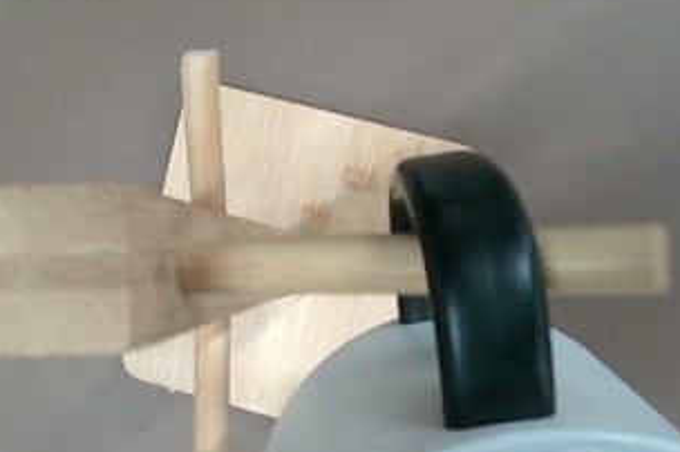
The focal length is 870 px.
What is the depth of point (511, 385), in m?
0.12
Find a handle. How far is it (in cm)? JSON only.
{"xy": [486, 305], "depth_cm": 11.9}
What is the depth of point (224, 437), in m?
0.23
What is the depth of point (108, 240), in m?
0.12
